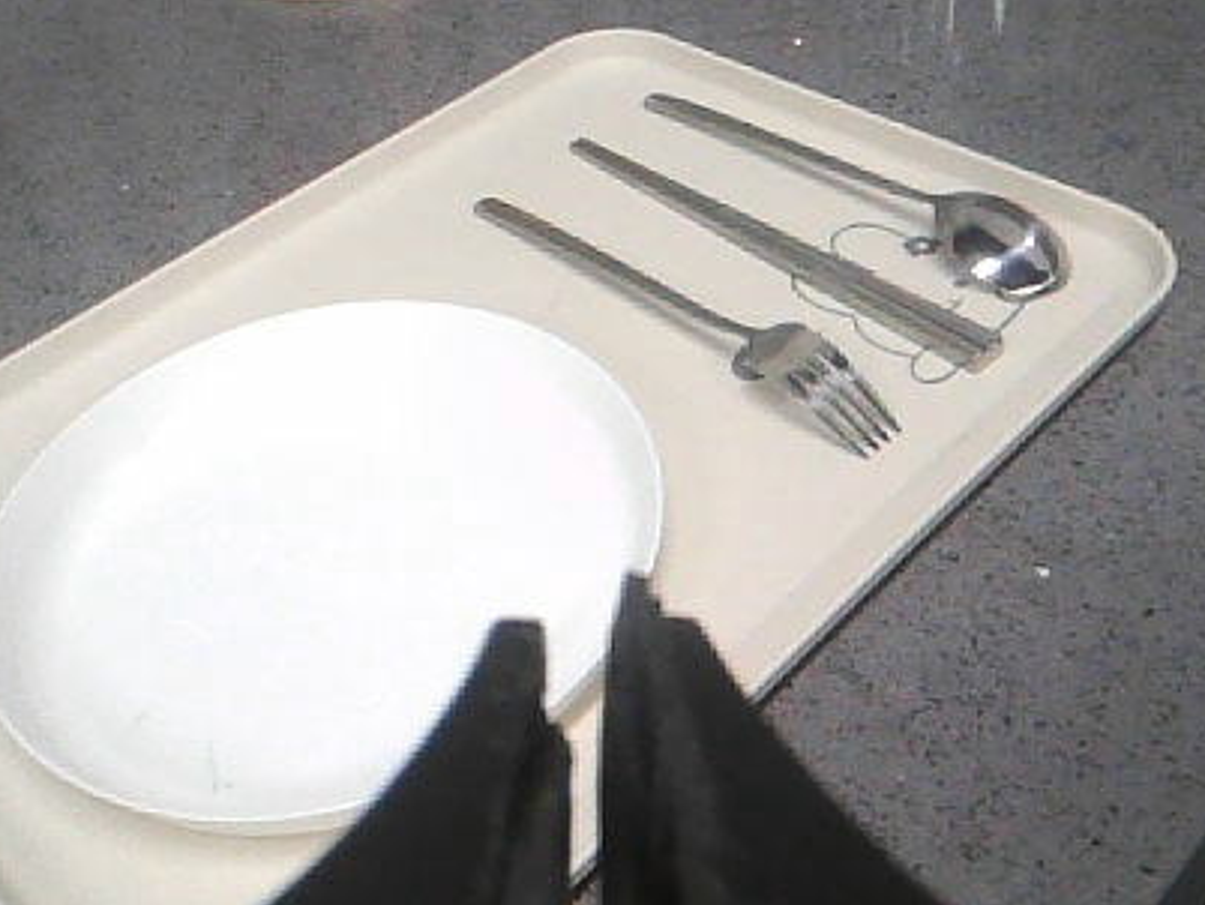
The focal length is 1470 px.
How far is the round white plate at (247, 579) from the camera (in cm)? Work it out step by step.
Real span ≈ 18.4 cm
Edge pixels: (5, 721), (625, 393)
Span in the image = √((625 − 5)² + (721 − 393)²) = 701 px
Depth = focal length × real span ÷ span in the image = 1470 × 18.4 ÷ 701 = 38.6 cm
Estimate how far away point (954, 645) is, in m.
0.367
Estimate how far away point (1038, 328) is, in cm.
45.0
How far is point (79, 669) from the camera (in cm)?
38.6
